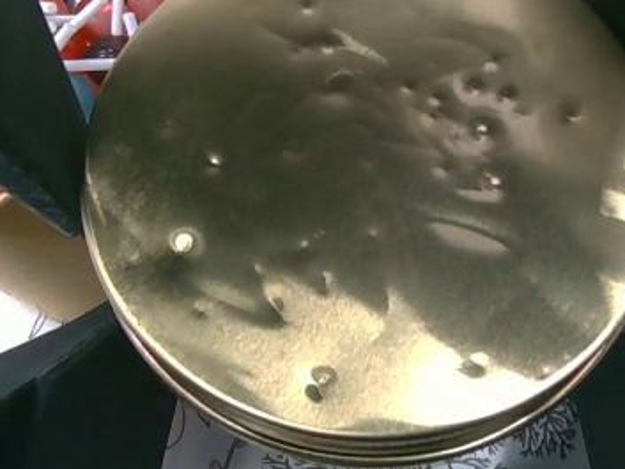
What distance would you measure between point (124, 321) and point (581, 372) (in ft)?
0.19

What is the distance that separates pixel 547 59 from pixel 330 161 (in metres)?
0.04

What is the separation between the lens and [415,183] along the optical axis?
0.09 m

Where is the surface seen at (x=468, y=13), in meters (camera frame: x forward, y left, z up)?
(0.101, -0.023, 0.033)

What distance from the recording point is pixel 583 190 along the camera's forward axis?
8.9 centimetres

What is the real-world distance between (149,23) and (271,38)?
1.9 centimetres

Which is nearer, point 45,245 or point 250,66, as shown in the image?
point 250,66

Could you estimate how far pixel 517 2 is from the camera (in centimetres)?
10.1

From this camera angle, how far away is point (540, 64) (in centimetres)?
9.7

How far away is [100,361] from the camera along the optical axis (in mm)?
106

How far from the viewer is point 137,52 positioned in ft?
0.34

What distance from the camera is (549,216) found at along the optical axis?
3.46 inches

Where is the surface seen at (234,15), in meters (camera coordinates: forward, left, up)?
(0.106, 0.012, 0.033)

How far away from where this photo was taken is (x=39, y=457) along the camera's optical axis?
89mm

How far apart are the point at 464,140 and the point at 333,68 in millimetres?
22

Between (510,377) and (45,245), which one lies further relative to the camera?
(45,245)

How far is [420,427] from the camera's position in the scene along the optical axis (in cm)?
8.1

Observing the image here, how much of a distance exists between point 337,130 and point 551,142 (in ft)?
0.10

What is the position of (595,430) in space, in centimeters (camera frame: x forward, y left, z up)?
(12.3, -5.2, -3.6)

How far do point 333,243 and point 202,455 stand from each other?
0.08 metres

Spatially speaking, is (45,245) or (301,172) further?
(45,245)
